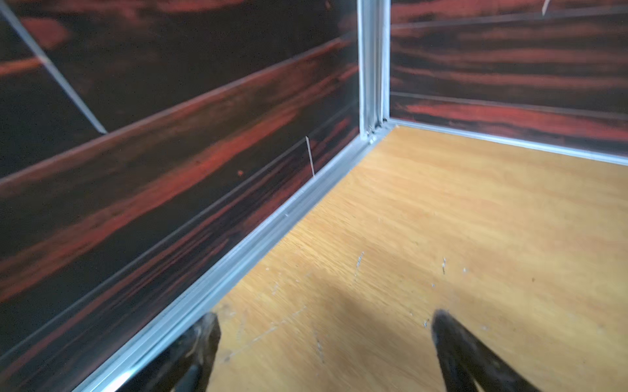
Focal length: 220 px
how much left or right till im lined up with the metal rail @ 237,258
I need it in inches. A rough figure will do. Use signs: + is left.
4
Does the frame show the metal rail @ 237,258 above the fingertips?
yes
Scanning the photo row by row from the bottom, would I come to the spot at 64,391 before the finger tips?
yes
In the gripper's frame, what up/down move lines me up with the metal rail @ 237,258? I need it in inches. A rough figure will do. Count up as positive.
-5
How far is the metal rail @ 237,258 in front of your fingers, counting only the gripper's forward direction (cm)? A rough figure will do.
17
